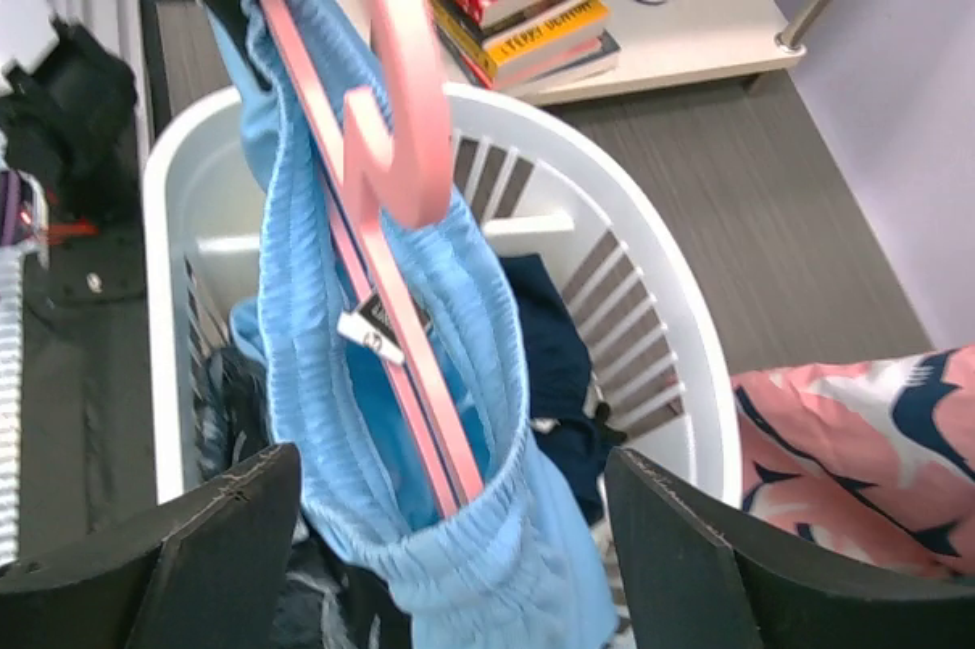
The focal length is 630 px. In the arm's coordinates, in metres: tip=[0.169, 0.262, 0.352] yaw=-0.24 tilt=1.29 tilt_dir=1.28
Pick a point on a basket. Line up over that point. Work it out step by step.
Basket: at (547, 194)
Where the gripper would land: (383, 575)
Offset right in the image ≈ 0.106 m
Offset up in the image ≈ 0.280 m
Image right, in the arm's axes = (cos(yaw), sin(yaw)) = (cos(-0.24), sin(-0.24)) = (0.971, -0.238)
Image up, in the arm's axes = (-sin(yaw), cos(yaw)) = (0.238, 0.971)
Move = offset right × image right + offset up × image up = 0.106 × (0.971, -0.238) + 0.280 × (0.238, 0.971) = (0.170, 0.247) m
Target = tip + move = (0.169, 0.262) + (0.170, 0.247) = (0.339, 0.509) m
Distance to move = √(0.170² + 0.247²) = 0.300 m
Already lined up (within 0.02 m)? 0.300 ≥ 0.02, so no
